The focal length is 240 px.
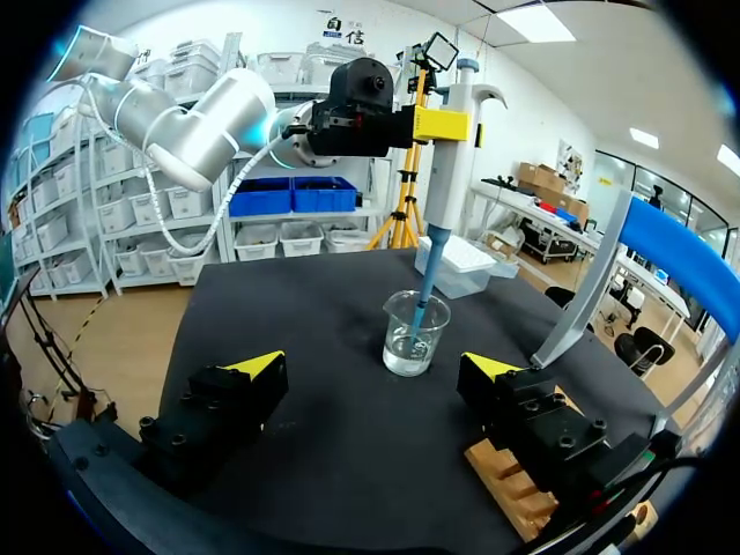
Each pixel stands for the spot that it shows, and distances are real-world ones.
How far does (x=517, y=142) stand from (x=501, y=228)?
4.022 ft

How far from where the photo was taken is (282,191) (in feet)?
4.46

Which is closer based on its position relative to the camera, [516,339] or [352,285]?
[516,339]

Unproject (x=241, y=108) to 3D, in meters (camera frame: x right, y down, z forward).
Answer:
(-0.164, -0.198, 0.217)

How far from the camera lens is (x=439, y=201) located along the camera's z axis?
7.33 inches

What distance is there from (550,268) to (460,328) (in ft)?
10.12

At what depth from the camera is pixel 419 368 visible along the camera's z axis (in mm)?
256

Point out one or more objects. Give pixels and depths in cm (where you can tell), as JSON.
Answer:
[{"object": "pipette", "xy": [448, 185], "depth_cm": 17.5}, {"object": "wooden block", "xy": [509, 486]}, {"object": "beaker", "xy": [413, 334]}]

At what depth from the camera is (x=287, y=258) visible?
48.1 centimetres

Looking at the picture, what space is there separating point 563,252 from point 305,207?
130.25 inches

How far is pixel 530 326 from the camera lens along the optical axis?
35.3 centimetres

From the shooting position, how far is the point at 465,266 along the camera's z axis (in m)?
0.39

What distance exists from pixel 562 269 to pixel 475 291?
124.75 inches

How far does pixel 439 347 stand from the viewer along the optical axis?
308 millimetres

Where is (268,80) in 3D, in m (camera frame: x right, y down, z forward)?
(-0.638, -1.138, 1.030)

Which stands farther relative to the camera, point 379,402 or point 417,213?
point 417,213

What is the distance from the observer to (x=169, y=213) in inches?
50.00

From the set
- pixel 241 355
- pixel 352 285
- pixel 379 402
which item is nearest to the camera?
pixel 379 402
